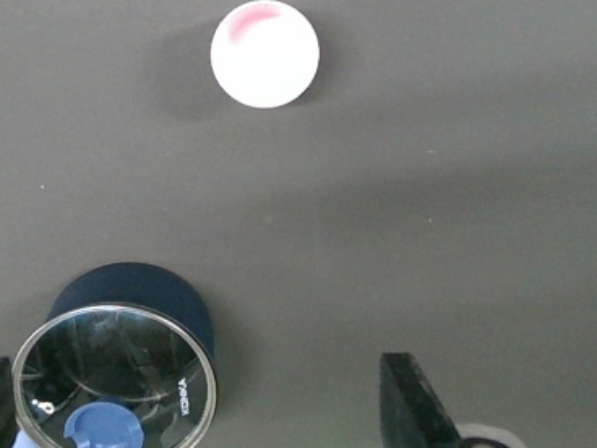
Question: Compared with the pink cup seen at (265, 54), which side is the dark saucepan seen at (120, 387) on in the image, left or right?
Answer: Left

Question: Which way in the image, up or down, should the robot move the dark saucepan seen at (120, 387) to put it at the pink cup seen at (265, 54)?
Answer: Up

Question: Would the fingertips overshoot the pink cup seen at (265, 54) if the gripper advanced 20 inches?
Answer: Yes

